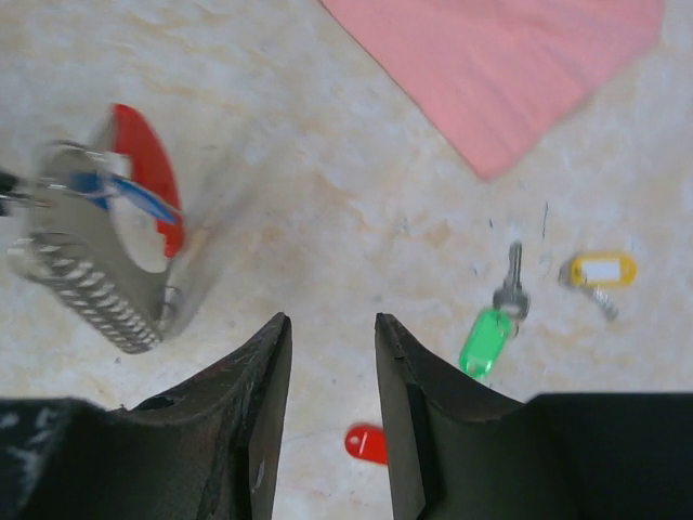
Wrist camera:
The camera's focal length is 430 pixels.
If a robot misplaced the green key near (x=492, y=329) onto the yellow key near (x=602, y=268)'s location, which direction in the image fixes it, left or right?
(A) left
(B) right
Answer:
A
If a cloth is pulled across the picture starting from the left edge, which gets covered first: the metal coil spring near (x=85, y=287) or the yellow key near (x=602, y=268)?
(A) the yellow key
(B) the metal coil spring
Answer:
B
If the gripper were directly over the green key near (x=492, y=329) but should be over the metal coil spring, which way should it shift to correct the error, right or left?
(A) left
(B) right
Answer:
A
